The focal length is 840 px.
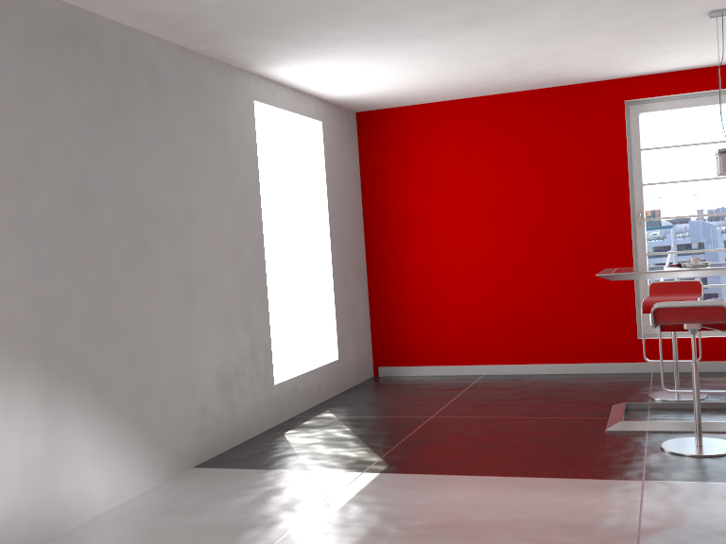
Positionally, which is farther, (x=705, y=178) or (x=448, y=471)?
(x=705, y=178)

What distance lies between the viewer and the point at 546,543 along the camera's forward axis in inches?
135

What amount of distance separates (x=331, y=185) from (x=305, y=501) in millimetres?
3784

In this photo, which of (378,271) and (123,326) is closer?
(123,326)

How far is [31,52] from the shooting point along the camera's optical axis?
13.1 feet

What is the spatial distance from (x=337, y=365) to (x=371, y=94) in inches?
94.5

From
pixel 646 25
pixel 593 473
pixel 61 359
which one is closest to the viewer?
pixel 61 359

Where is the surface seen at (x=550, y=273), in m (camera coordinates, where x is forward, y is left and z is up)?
(7.65, -1.71, -0.01)

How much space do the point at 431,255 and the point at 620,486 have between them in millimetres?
4133

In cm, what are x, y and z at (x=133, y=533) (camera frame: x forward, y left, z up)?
(392, 108, -123)

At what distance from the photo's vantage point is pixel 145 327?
4708 millimetres

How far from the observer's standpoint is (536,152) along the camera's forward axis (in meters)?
7.65

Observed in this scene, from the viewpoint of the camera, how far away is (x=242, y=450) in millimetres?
5442

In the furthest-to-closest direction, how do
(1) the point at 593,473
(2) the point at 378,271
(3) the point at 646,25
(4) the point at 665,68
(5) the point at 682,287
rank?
1. (2) the point at 378,271
2. (4) the point at 665,68
3. (5) the point at 682,287
4. (3) the point at 646,25
5. (1) the point at 593,473

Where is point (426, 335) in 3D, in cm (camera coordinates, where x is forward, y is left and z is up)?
(808, -62, -62)

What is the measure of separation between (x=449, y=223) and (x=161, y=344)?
3.79 metres

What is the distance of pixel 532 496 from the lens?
4.07 meters

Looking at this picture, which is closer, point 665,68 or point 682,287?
point 682,287

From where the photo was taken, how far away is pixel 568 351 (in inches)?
300

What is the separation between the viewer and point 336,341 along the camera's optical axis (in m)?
7.43

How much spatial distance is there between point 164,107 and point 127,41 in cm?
46

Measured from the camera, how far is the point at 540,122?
7621 mm

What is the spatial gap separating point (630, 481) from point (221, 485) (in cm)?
217
